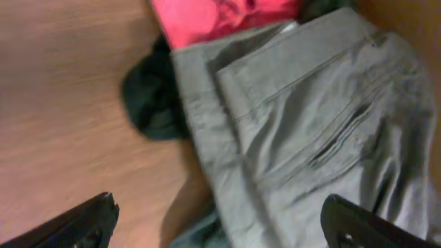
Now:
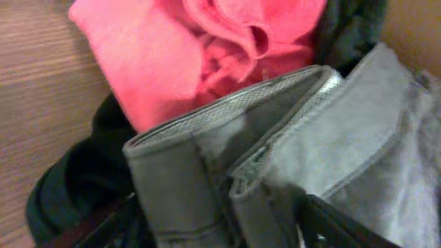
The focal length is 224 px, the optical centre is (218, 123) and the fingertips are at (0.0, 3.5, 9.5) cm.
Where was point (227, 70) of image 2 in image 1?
[229, 20]
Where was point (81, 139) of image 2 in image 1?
[143, 58]
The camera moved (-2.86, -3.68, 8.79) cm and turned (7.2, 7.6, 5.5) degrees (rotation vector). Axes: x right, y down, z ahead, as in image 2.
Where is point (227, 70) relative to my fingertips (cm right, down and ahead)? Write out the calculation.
In image 1: (229, 20)
Lens distortion: small
Without the rotation = (229, 20) rotated by (-7.2, -7.6, -5.5) degrees = (191, 53)
Parallax in x = 191 − 227 = -36 px
Pixels from centre = 191 − 218 = -27 px
Depth = (focal length × move right − pixels from centre × move ahead) ÷ parallax = (224 × (-2.86) − (-27) × 8.79) ÷ (-36) = (-640.64 − (-237.33)) ÷ (-36) = -403.31 ÷ (-36) = 11.2 cm
Right of the camera = (x − centre x) × depth ÷ focal length = (227 − 218) × 11.2 ÷ 224 = 0.5 cm
Down from the camera = (y − centre y) × depth ÷ focal length = (70 − 123) × 11.2 ÷ 224 = -2.6 cm
Offset = (right, down, depth) − fingertips = (0.5, -2.6, 11.2) − (0.0, 3.5, 9.5) = (0.5, -6.1, 1.7) cm
Between the fingers? no
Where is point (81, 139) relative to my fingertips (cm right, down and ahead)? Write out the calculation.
In image 1: (143, 58)
Lens distortion: small
Without the rotation = (143, 58) rotated by (-7.2, -7.6, -5.5) degrees = (106, 94)
Parallax in y = 94 − 139 = -45 px
Pixels from centre = 94 − 123 = -29 px
Depth = (focal length × move down − pixels from centre × move ahead) ÷ parallax = (224 × (-3.68) − (-29) × 8.79) ÷ (-45) = (-824.32 − (-254.91)) ÷ (-45) = -569.41 ÷ (-45) = 12.7 cm
Right of the camera = (x − centre x) × depth ÷ focal length = (81 − 218) × 12.7 ÷ 224 = -7.8 cm
Down from the camera = (y − centre y) × depth ÷ focal length = (139 − 123) × 12.7 ÷ 224 = 0.9 cm
Offset = (right, down, depth) − fingertips = (-7.8, 0.9, 12.7) − (0.0, 3.5, 9.5) = (-7.8, -2.6, 3.2) cm
Between the fingers? no
